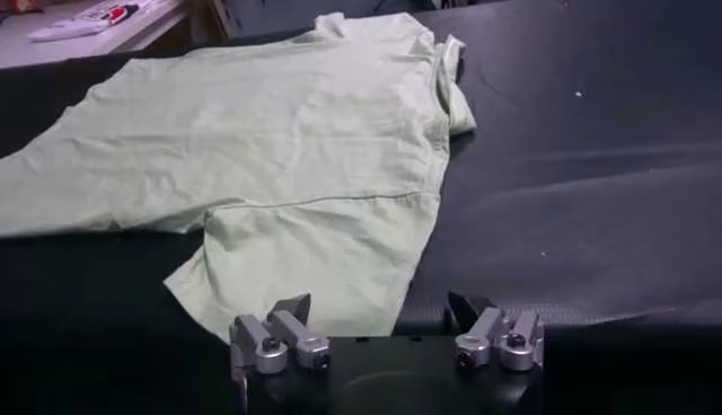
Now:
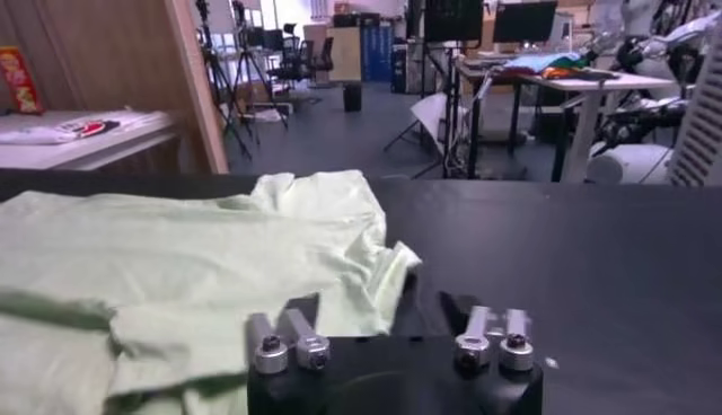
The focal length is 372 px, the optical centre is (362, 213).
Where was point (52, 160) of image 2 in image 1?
[106, 47]
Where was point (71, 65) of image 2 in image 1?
out of view
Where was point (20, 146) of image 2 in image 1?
[62, 41]
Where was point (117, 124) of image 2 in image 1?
[137, 7]
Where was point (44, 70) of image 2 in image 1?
out of view
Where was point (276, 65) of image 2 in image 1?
out of view
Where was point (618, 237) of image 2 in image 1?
[629, 15]
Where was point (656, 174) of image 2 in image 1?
out of view
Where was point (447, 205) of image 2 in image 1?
[487, 17]
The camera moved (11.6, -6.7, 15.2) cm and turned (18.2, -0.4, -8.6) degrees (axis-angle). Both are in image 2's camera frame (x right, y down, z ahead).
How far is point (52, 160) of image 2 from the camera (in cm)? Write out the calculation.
In image 1: (106, 47)
Lens distortion: small
Corrected for the turn = (106, 47) rotated by (-18.2, 0.4, 8.6) degrees = (150, 143)
Shift in x = 150 − 52 = 98 px
Pixels from centre = 150 − 362 = -212 px
Depth = (focal length × move right − pixels from centre × move ahead) / shift = (372 × 11.6 − (-212) × 15.2) / 98 = (4315.2 − (-3222.4)) / 98 = 7537.6 / 98 = 76.9 cm
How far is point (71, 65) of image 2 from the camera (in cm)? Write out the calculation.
In image 1: out of view, so can't triangulate
Depth ≈ 135.3 cm
